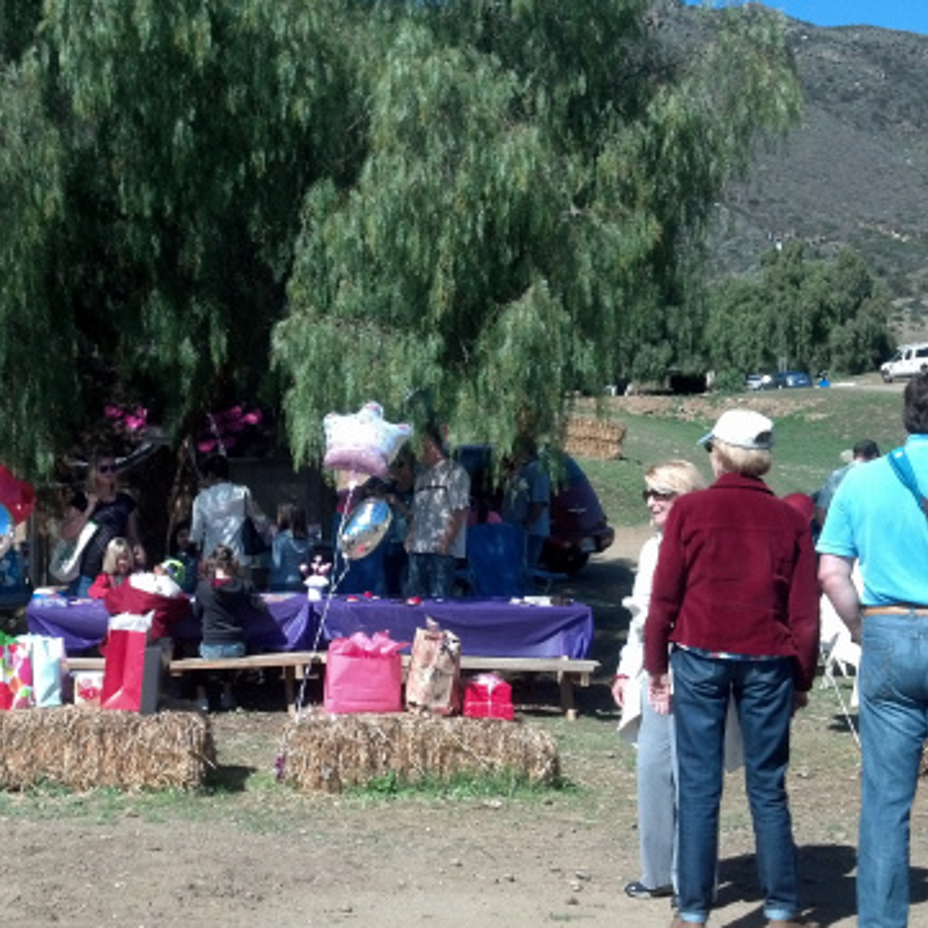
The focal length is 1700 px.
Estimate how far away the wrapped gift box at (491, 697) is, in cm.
901.6
